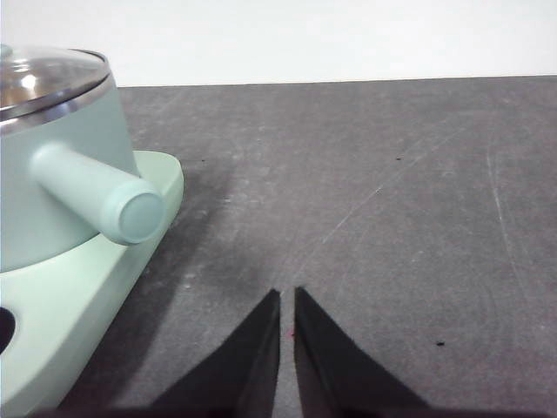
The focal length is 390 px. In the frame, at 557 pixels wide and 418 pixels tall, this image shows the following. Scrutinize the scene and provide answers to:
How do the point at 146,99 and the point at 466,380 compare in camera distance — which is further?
the point at 146,99

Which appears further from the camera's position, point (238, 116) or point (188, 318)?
point (238, 116)

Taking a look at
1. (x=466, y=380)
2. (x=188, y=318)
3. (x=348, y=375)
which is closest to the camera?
(x=348, y=375)

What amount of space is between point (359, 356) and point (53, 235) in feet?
0.720

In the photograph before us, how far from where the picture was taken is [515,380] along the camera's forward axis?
0.721 ft

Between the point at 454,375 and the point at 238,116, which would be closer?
the point at 454,375

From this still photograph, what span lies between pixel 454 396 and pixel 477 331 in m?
0.051

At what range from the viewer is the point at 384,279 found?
29.0 centimetres

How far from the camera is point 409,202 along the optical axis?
370mm

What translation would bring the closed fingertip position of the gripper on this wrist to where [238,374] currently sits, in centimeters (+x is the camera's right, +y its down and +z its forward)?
(-1.0, 0.2, -4.8)

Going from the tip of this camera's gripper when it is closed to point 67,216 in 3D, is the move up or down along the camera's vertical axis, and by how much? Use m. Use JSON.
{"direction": "up", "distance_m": 0.024}

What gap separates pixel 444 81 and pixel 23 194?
2.069ft

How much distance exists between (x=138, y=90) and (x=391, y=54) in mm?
441

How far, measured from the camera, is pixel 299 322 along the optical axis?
0.099 meters

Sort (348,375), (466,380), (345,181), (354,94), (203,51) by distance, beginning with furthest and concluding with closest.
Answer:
(203,51)
(354,94)
(345,181)
(466,380)
(348,375)

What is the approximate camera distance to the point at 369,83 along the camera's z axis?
671mm

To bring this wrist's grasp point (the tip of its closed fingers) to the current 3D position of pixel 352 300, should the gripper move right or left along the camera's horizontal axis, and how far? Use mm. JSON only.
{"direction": "right", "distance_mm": 46}

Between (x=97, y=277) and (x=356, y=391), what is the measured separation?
19.8cm

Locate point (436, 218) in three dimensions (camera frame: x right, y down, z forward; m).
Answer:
(0.133, 0.009, 0.347)

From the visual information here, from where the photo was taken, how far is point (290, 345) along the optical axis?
24.8 cm

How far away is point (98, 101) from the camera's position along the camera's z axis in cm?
24.1

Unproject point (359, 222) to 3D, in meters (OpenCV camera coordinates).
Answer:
(0.065, 0.013, 0.348)

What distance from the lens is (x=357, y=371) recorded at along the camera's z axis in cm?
7.6

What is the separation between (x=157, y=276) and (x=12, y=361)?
0.128 metres

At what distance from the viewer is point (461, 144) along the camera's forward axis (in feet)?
1.517

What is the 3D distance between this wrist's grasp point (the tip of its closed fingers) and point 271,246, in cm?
20.4

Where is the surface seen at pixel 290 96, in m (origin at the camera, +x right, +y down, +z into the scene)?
(0.008, -0.180, 0.635)
